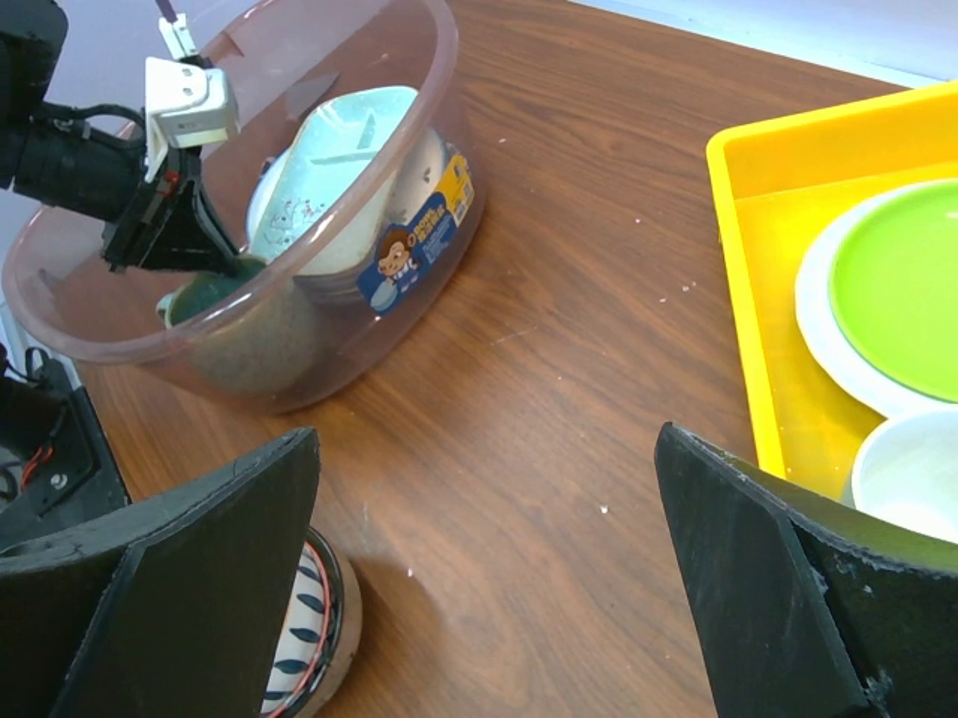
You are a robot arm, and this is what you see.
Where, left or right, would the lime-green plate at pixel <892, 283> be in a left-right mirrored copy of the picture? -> Left
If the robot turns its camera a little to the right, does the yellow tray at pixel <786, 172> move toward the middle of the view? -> Yes
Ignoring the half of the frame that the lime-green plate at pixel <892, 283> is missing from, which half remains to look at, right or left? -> Right
